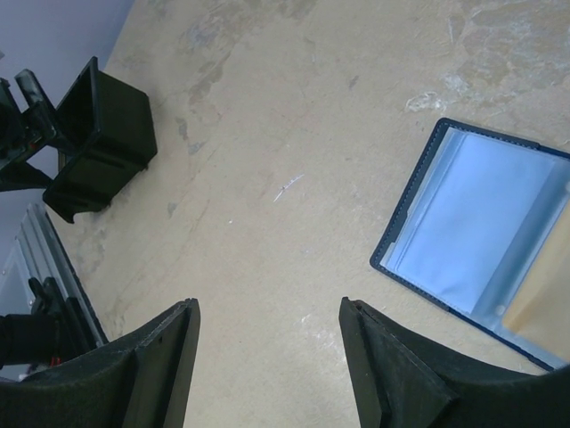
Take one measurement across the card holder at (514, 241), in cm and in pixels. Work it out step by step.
Actual size ≈ 10.5 cm
Edge pixels: (497, 337), (551, 149)
Size in the image = √((551 - 497)² + (337 - 149)²) = 196 px
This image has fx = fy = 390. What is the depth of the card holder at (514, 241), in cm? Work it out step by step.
Depth = focal length × actual size / size in the image = 390 × 10.5 / 196 = 20.9 cm
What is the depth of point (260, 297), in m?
0.321
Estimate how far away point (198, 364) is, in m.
0.352
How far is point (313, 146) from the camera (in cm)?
31.4
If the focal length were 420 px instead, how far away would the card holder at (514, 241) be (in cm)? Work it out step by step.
Depth = focal length × actual size / size in the image = 420 × 10.5 / 196 = 22.5 cm
